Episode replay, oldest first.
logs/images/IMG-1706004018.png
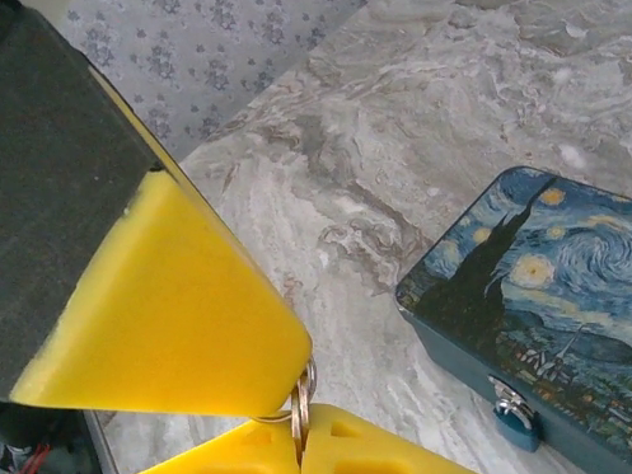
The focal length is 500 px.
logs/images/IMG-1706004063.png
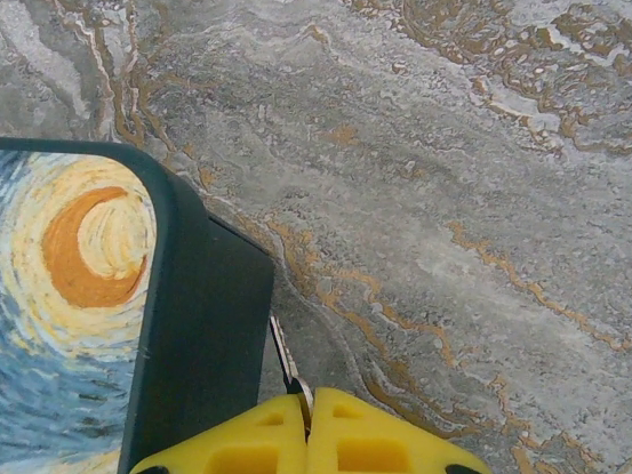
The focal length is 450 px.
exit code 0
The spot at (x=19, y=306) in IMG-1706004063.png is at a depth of 7.3 centimetres.
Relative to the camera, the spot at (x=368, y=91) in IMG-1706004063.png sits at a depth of 14.9 centimetres.
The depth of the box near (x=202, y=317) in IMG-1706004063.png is 8.3 centimetres.
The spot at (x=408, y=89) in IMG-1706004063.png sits 14.7 centimetres from the camera.
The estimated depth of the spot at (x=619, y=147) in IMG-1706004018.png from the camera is 40.1 centimetres.
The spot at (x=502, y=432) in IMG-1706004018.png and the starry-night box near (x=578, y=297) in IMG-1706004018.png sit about 9.6 centimetres from each other.
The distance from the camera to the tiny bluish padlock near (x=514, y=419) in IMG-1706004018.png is 27.9 centimetres.
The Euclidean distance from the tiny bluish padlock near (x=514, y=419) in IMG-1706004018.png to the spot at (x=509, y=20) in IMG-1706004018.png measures 46.5 centimetres.
